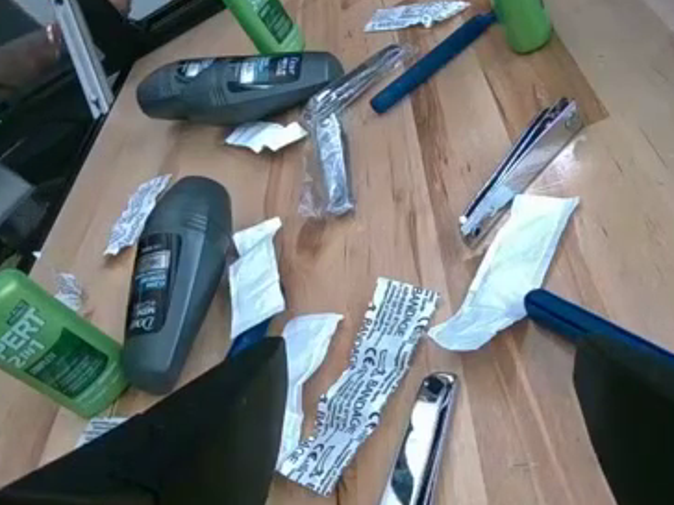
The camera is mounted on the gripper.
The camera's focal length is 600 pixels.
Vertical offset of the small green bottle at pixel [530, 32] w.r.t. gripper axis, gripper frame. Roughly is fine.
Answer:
up 5 cm
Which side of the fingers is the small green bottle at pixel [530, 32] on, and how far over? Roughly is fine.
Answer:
right 7 cm
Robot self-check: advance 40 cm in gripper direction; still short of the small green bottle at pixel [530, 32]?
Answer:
no
